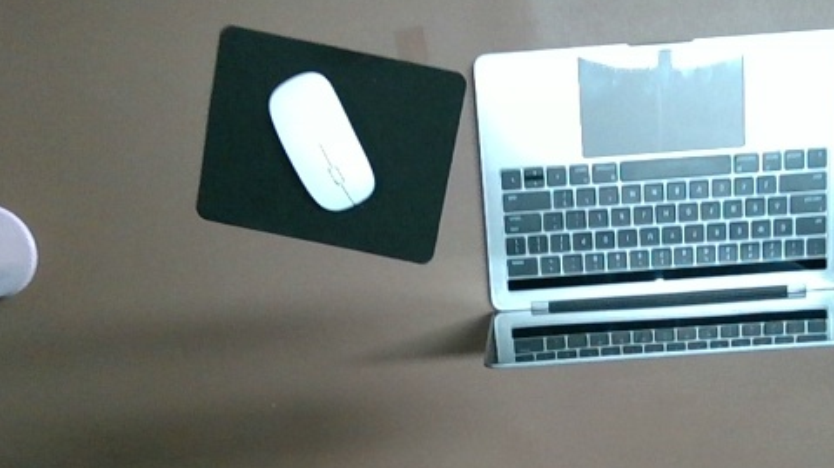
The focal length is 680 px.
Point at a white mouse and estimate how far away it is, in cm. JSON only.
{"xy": [316, 133], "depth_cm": 53.8}
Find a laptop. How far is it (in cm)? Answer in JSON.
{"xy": [667, 178], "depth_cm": 55.9}
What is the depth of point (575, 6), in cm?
54.2
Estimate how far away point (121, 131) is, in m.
0.560
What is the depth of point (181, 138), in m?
0.561
